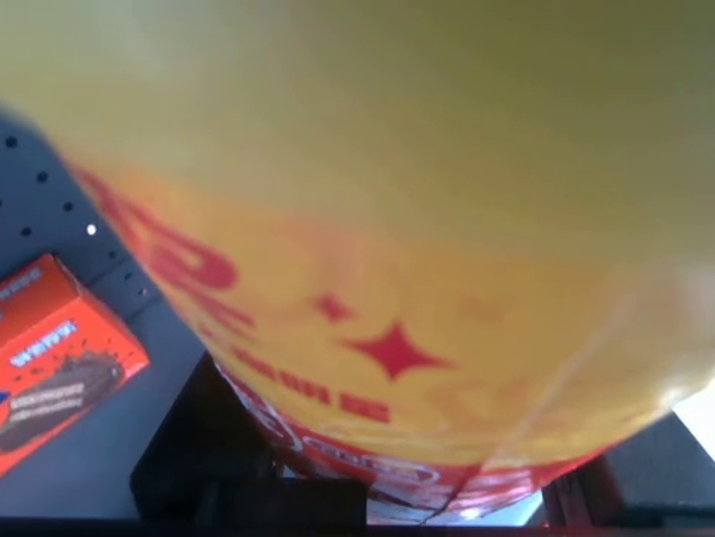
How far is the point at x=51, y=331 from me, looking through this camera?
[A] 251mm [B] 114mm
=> [A]
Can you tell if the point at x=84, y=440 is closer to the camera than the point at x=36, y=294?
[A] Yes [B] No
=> [B]
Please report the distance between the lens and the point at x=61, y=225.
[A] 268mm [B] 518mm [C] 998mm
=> [A]
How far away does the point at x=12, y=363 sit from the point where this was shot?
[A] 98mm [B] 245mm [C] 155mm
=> [B]
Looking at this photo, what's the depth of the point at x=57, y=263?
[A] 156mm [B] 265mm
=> [B]
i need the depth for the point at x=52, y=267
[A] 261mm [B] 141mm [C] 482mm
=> [A]
